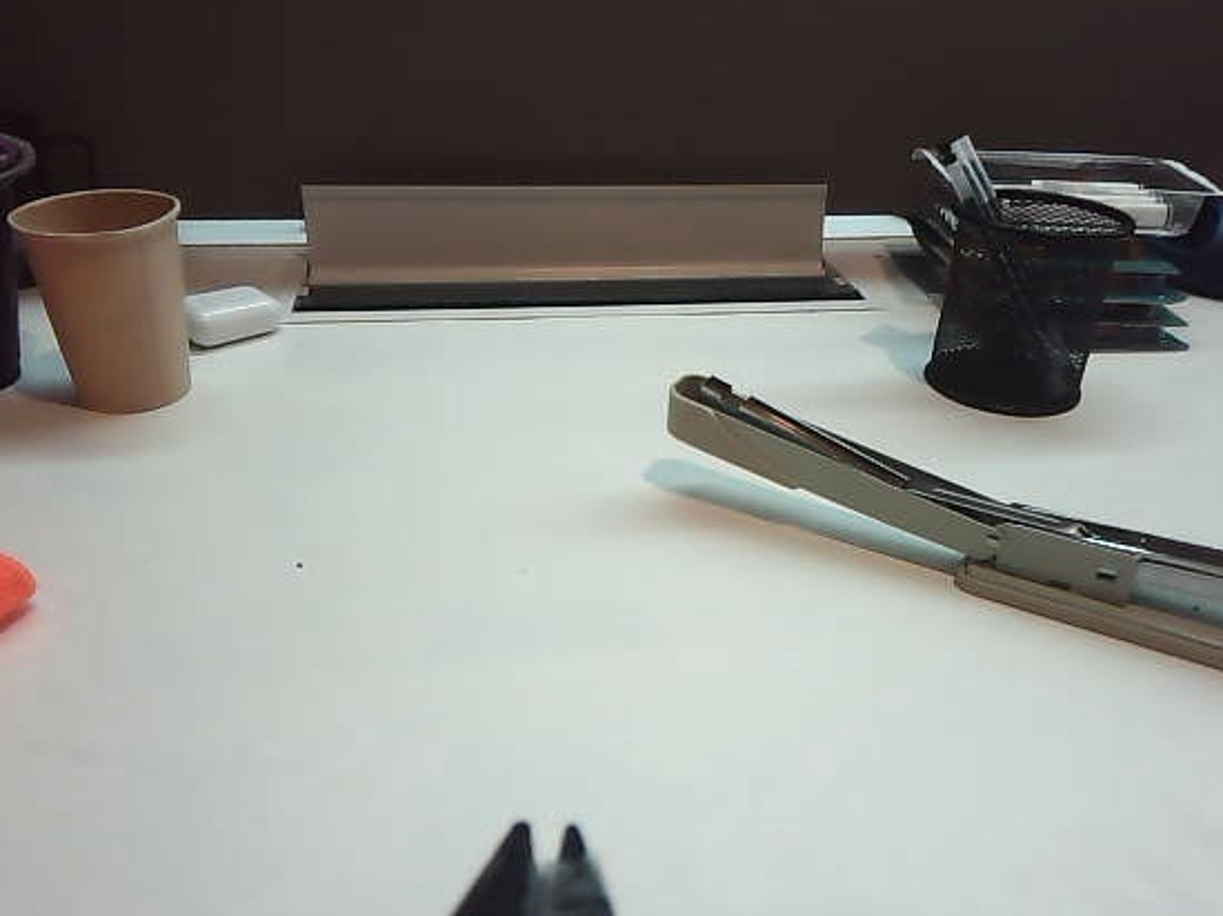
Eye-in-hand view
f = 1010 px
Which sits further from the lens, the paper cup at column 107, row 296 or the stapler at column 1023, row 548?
The paper cup
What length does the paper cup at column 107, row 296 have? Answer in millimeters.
112 mm
